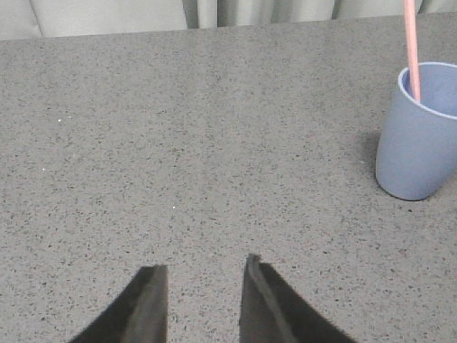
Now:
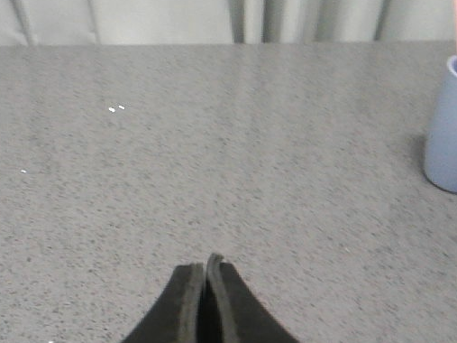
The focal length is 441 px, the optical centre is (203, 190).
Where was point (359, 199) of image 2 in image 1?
[312, 213]
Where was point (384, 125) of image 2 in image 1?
[339, 124]
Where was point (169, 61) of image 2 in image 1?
[119, 55]
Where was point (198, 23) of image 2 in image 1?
[148, 9]
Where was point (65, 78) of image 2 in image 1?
[8, 83]
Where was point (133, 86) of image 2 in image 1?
[82, 89]
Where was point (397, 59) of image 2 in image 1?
[354, 40]
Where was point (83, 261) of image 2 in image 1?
[36, 306]
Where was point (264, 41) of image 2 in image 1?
[219, 24]
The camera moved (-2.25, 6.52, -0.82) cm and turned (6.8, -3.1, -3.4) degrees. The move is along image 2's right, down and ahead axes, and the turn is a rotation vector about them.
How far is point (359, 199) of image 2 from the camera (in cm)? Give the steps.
In image 1: (312, 213)
Lens distortion: small
Corrected for the turn = (312, 213) rotated by (-6.8, 3.1, 3.4) degrees = (336, 274)
Parallax in y = 274 - 199 = 75 px
Pixels from centre = 274 - 190 = 84 px
Depth = (focal length × move down - pixels from centre × move ahead) / parallax = (441 × 6.52 - 84 × (-0.82)) / 75 = (2875.32 - (-68.88)) / 75 = 2944.2 / 75 = 39.3 cm
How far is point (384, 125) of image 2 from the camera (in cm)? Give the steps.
In image 1: (339, 124)
Lens distortion: small
Corrected for the turn = (339, 124) rotated by (-6.8, 3.1, 3.4) degrees = (366, 185)
Parallax in y = 185 - 125 = 60 px
Pixels from centre = 185 - 190 = -5 px
Depth = (focal length × move down - pixels from centre × move ahead) / parallax = (441 × 6.52 - (-5) × (-0.82)) / 60 = (2875.32 - 4.1) / 60 = 2871.22 / 60 = 47.9 cm
